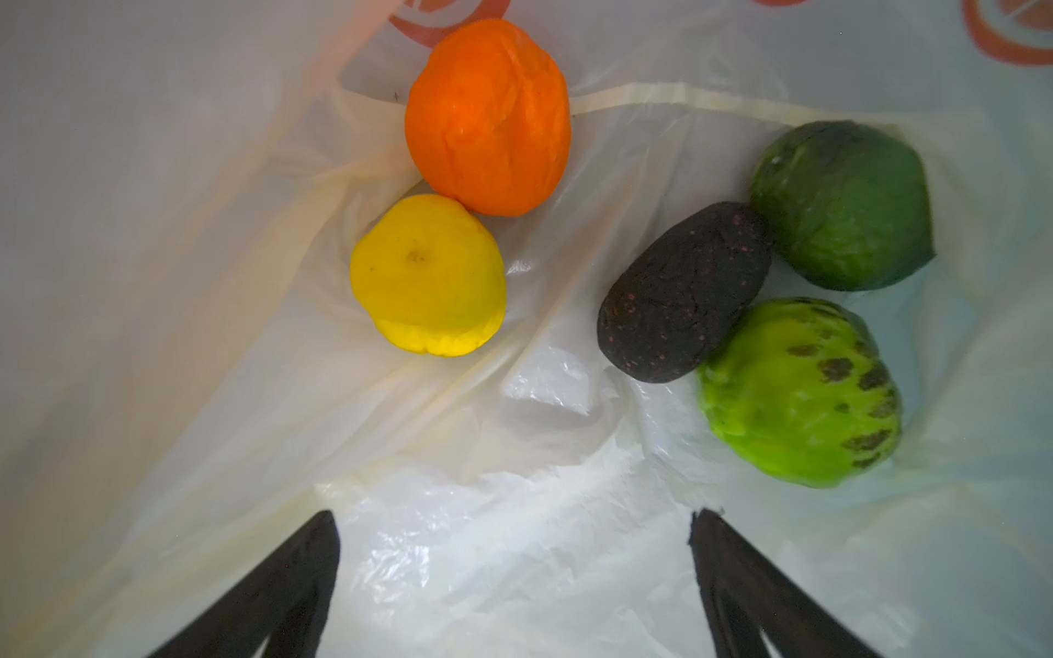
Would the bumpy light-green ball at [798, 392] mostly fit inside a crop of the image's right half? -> Yes
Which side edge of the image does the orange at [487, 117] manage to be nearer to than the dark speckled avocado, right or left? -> Left
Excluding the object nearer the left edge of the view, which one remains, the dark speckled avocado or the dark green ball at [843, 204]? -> The dark green ball
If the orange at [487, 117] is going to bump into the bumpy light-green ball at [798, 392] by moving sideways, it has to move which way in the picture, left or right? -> Right
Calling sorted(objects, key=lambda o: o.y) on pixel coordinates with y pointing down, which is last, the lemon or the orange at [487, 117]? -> The lemon
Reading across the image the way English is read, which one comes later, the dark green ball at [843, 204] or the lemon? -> The dark green ball
